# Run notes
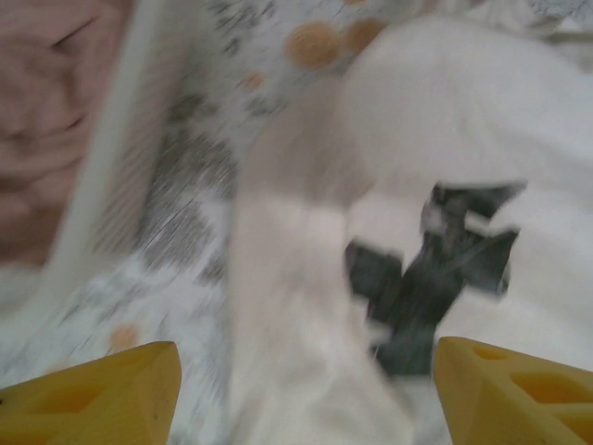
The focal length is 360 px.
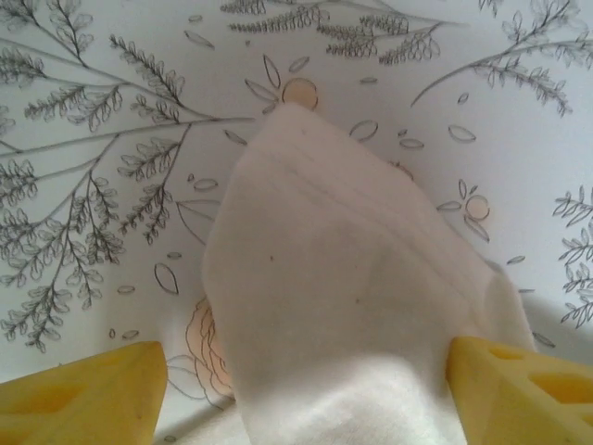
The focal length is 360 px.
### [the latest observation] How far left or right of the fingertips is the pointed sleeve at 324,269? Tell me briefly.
Approximately 0.5 cm right.

